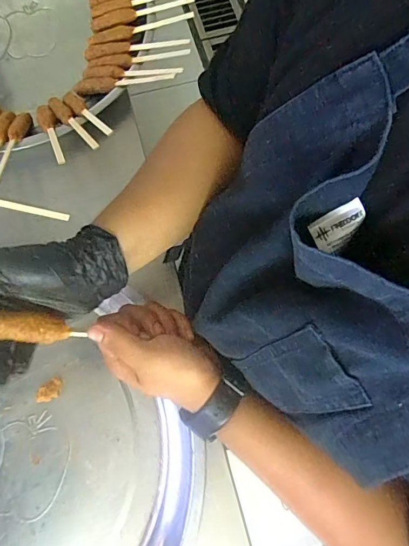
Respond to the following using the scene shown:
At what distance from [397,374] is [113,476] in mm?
408

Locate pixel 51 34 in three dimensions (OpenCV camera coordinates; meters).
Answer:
(-0.255, -0.399, 0.651)

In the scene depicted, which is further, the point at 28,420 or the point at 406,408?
the point at 28,420

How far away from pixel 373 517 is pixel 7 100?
70.1cm

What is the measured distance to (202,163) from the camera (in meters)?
0.39

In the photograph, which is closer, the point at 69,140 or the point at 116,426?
the point at 116,426

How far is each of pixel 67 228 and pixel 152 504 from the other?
1.174 feet

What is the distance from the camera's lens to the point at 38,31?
648 millimetres

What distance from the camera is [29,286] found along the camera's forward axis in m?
0.33

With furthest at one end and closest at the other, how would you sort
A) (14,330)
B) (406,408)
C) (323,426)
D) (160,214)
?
(160,214)
(14,330)
(323,426)
(406,408)

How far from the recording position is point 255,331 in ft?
1.01

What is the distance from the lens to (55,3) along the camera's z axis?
66.5 centimetres

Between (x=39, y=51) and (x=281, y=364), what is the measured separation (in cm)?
63.5

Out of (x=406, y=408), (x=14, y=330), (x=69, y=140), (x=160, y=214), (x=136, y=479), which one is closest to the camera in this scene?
(x=406, y=408)

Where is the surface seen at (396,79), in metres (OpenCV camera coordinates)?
(0.093, -0.094, 0.197)

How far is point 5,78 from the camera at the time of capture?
636mm

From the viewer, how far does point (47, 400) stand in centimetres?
53.2

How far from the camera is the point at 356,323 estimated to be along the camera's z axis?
0.23 meters

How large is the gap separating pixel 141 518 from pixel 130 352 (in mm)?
277

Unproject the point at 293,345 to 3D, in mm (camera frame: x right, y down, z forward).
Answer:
(57, 44, 278)

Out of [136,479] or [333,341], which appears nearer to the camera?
[333,341]

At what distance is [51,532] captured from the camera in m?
0.51

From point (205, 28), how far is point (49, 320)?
0.50 meters
